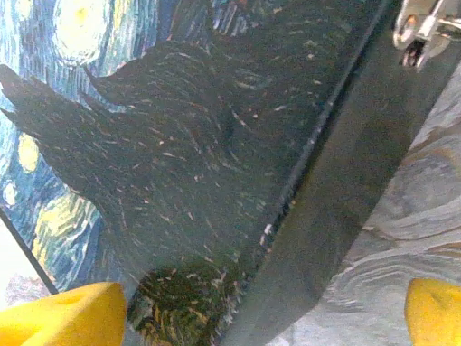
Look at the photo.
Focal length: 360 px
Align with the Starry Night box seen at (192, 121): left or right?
left
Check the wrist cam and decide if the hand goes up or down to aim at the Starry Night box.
up
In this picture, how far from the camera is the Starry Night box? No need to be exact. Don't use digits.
three inches
